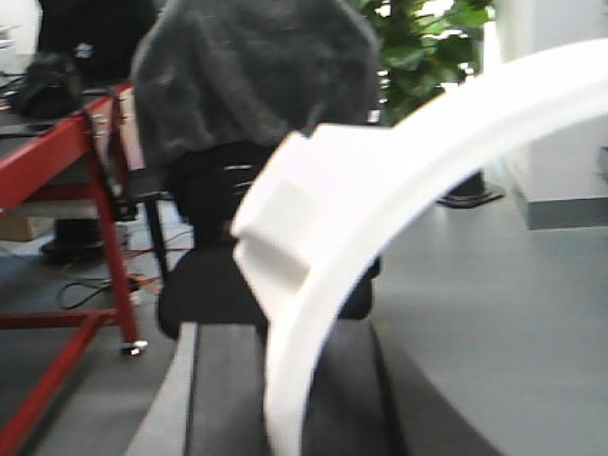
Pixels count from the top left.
At what distance from the camera does the thicker collar at [292, 207] appear? Tell me briefly.
Answer:
Roughly 9 cm from the viewpoint.
Of the white PVC pipe at [455, 142] and pixel [351, 26], which is a longer way from the camera? Tell me briefly.
Answer:
Probably pixel [351, 26].
i need the depth for pixel [118, 308]
Answer in a sentence.
Answer:
The depth is 214 cm.
What's the distance to pixel [85, 96] from the camera position? Tell me briefly.
Answer:
206 cm, roughly.
